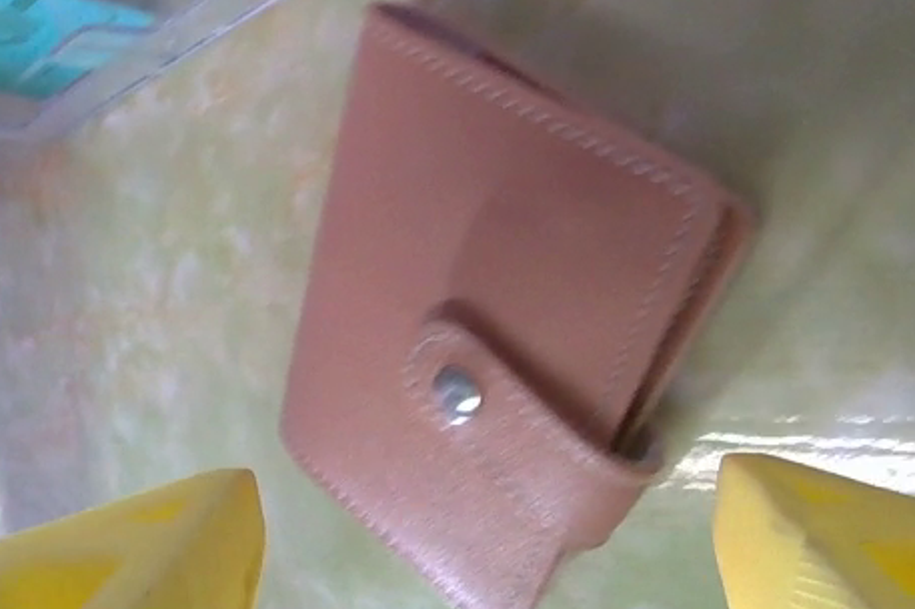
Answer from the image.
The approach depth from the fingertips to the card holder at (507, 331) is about 39mm.
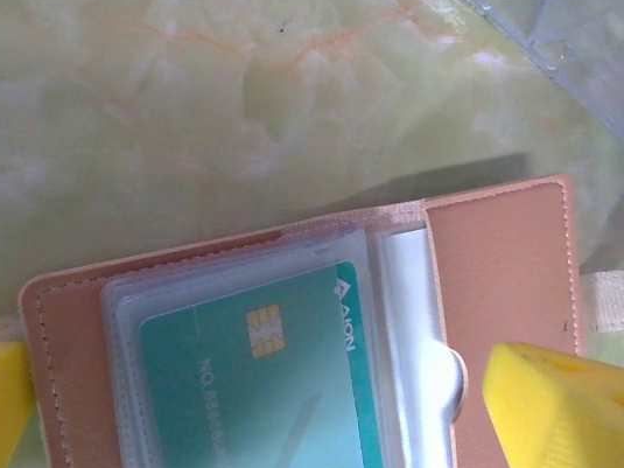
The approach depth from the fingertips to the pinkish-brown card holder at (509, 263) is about 40mm.
